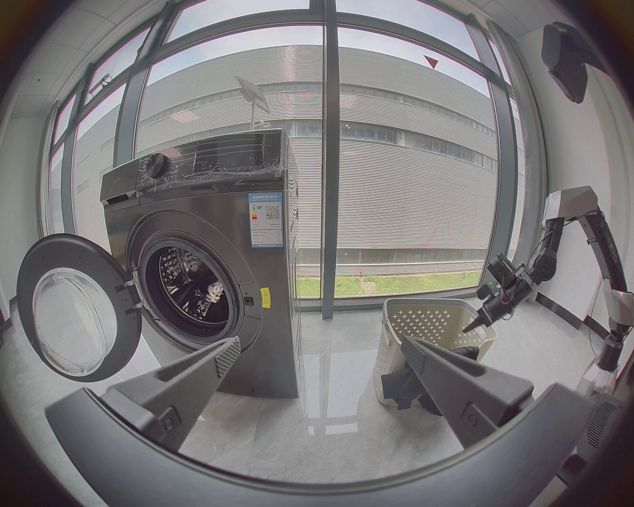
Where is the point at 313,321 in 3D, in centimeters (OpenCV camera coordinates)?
(-2.0, 42.7, 102.4)

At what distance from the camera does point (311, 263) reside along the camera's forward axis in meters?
1.06

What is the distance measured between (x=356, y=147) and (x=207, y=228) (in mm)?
912

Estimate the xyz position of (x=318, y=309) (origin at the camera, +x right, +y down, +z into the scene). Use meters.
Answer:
(0.014, 0.377, 1.114)

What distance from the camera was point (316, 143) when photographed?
0.85m

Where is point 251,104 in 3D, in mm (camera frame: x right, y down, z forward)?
(-378, -870, 764)

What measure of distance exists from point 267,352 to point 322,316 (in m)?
0.63

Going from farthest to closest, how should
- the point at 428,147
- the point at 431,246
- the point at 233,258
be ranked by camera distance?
the point at 431,246 → the point at 428,147 → the point at 233,258

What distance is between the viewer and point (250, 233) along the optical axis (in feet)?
1.12

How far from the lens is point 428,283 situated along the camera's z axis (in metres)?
1.19

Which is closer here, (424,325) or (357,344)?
(424,325)

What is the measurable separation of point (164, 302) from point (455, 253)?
1.75m

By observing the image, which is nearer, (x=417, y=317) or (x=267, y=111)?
(x=417, y=317)

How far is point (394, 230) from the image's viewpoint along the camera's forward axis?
3.430 feet

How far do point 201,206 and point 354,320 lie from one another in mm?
1013

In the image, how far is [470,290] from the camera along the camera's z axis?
120.4 cm

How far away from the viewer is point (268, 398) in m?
0.53

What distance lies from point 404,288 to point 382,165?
0.88 meters

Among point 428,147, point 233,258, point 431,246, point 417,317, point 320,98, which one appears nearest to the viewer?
point 233,258

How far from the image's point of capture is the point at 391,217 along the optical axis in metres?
1.02

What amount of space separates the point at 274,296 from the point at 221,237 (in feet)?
0.59

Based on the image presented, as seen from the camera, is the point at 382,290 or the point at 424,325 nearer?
the point at 424,325

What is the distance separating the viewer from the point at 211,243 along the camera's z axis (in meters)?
0.35
